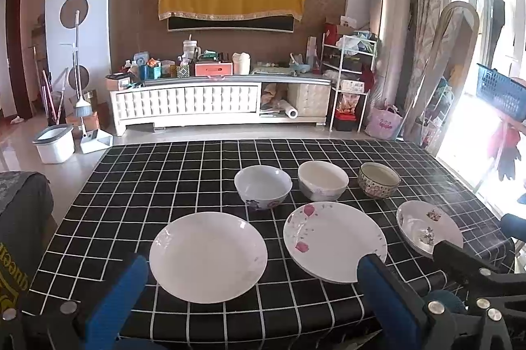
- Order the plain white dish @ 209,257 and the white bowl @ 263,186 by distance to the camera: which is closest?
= plain white dish
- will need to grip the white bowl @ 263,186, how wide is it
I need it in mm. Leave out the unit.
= 111
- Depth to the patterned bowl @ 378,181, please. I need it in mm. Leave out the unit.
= 522
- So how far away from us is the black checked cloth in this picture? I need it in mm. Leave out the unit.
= 539
